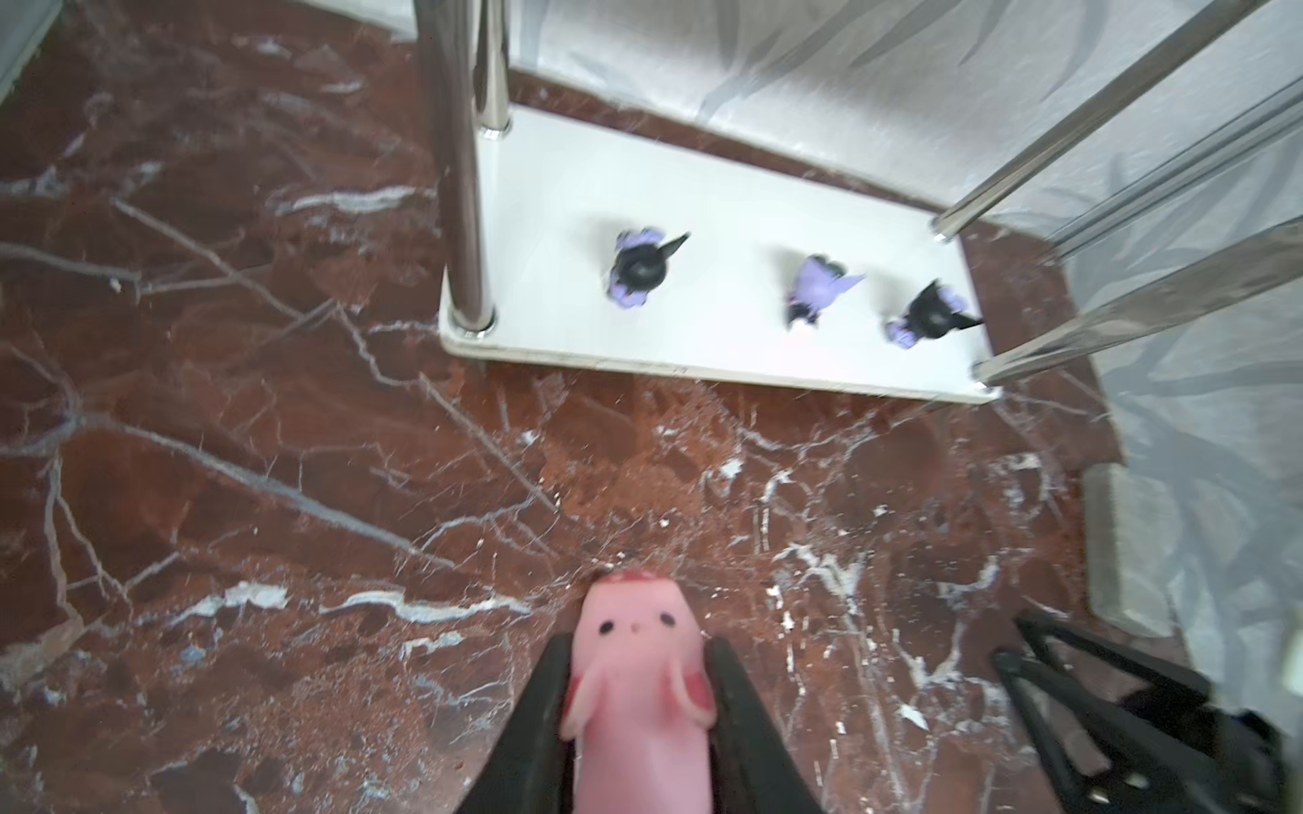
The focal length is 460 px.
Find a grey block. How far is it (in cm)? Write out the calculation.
Position in the image: (1133, 521)
Edges: (1130, 472), (1138, 635)
Apparent size = √((1138 − 1130)² + (635 − 472)²) = 163 px
Real size ≈ 16.3 cm
Depth = focal length × real size ÷ apparent size = 460 × 16.3 ÷ 163 = 46.0 cm
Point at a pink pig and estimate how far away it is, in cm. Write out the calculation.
Position in the image: (640, 702)
Edges: (569, 692), (710, 692)
Apparent size = 710 − 569 = 141 px
Real size ≈ 2.4 cm
Depth = focal length × real size ÷ apparent size = 460 × 2.4 ÷ 141 = 7.8 cm
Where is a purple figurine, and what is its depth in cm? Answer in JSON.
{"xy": [821, 278], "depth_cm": 35.8}
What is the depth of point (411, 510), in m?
0.31
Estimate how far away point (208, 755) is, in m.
0.25
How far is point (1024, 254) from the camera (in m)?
0.65
